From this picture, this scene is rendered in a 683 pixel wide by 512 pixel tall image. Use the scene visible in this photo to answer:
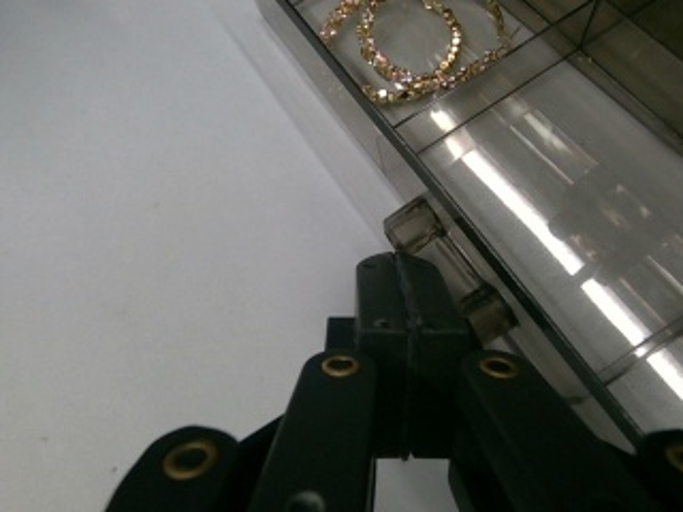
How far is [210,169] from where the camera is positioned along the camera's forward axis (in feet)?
0.468

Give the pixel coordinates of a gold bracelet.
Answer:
[417, 54]

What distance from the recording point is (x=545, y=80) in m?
0.131

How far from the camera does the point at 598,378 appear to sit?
3.86 inches

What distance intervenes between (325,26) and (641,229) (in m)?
0.112

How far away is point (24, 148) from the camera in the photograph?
160mm

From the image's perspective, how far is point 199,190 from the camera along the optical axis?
140 millimetres

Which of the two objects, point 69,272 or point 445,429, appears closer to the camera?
point 445,429

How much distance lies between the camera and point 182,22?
6.60 inches

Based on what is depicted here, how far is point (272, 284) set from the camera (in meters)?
0.125

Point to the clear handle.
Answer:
[449, 265]

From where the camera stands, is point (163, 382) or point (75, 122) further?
point (75, 122)

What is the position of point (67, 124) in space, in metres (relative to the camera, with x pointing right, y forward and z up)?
(-0.095, 0.160, 0.045)

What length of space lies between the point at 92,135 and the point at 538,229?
14.4 centimetres

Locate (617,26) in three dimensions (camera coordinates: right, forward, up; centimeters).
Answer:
(7.9, 13.0, 6.5)

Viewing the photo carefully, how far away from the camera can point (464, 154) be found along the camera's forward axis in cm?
12.8

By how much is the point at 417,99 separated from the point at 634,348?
0.087m

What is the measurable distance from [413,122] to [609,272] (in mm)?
66

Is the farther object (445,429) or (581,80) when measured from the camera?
(581,80)
